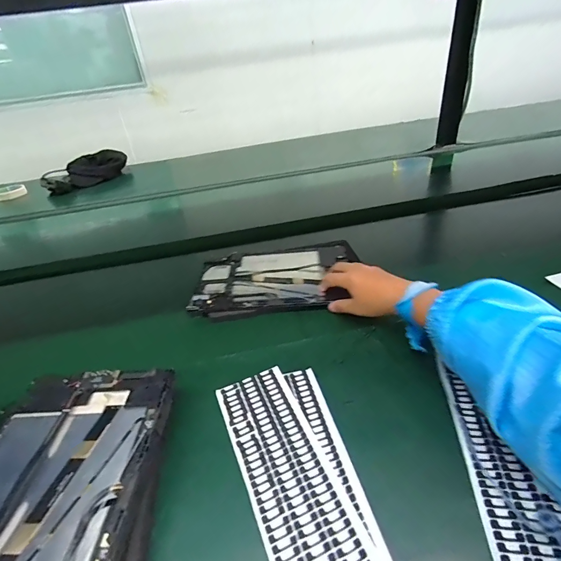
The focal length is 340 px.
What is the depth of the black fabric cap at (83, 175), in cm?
108.8
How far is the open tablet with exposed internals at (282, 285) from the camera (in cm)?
52.9
